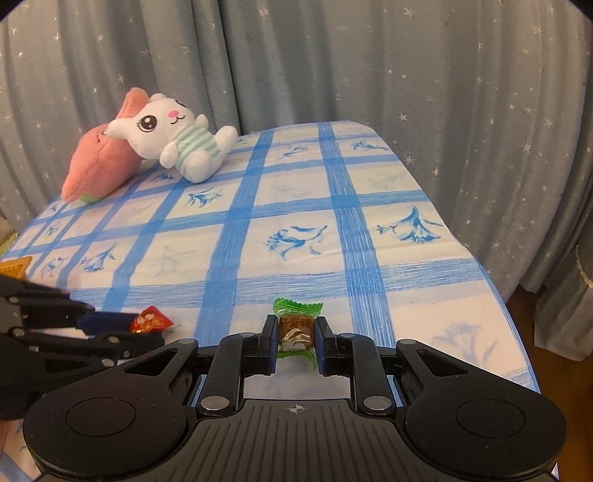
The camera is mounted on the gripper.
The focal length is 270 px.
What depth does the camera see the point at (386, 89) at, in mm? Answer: 533 mm
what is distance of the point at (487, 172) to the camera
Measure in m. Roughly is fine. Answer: 0.69 m
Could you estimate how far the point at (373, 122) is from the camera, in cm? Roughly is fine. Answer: 59 cm
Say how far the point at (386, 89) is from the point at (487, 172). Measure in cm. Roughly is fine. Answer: 44 cm
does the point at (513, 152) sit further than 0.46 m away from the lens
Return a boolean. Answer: True
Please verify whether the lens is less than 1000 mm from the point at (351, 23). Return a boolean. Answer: True
